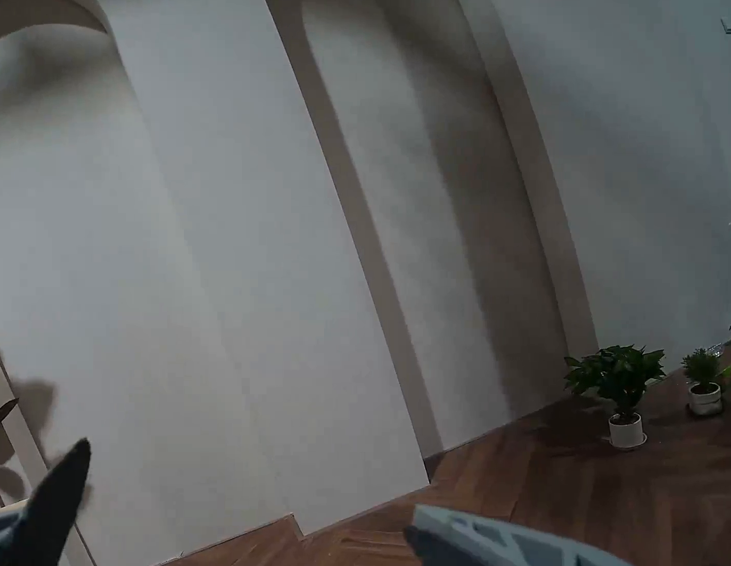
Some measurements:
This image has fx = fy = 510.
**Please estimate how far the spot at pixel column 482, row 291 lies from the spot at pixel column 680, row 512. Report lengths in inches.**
41.2 inches

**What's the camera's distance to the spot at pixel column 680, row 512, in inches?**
50.0 inches

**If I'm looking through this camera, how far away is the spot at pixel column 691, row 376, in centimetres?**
172.1 centimetres

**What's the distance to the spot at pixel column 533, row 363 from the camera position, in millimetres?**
2151 millimetres

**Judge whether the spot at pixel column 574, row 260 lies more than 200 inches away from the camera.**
no

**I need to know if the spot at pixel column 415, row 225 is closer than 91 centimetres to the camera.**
no

